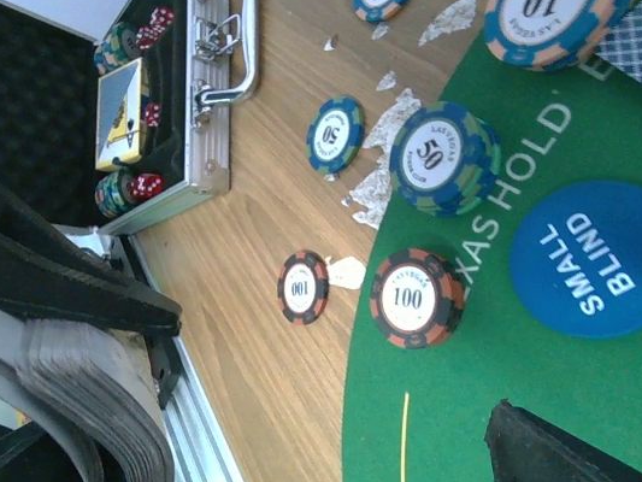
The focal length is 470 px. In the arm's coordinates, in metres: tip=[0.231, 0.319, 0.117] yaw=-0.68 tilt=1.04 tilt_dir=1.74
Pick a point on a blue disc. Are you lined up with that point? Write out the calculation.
Blue disc: at (588, 259)
Going straight down, the gripper lands at: (528, 395)
Error right in the image ≈ 0.024 m
Error up in the image ≈ 0.043 m
Image right, in the arm's axes = (cos(yaw), sin(yaw)) = (cos(-0.68), sin(-0.68)) = (0.778, -0.629)
Image up, in the arm's axes = (-sin(yaw), cos(yaw)) = (0.629, 0.778)
Move = error right * image right + error up * image up = 0.024 * (0.778, -0.629) + 0.043 * (0.629, 0.778) = (0.046, 0.018) m
Goal = tip + move = (0.231, 0.319) + (0.046, 0.018) = (0.277, 0.337) m
Length of the move = sqrt(0.046^2 + 0.018^2) = 0.049 m
Lined up (within 0.02 m)? 0.049 >= 0.02, so no
